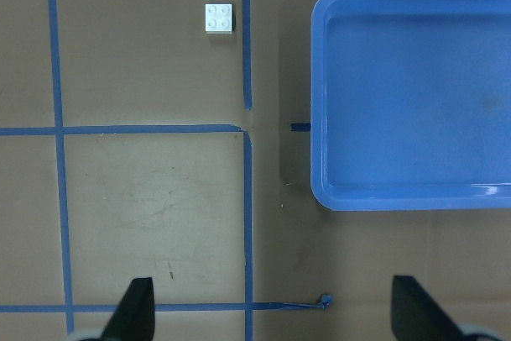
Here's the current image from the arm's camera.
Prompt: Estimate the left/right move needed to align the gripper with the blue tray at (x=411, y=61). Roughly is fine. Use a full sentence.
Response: The horizontal offset in the image from the tool tip to the blue tray is 19 centimeters right.

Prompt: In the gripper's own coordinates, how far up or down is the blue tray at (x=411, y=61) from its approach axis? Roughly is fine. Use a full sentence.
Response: The gripper's vertical error to the blue tray at (x=411, y=61), expressed in its own frame, is 12 centimeters up.

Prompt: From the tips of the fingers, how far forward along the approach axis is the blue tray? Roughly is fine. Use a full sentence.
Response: Along where the gripper points, the separation between its tips and the blue tray is 35 centimeters.

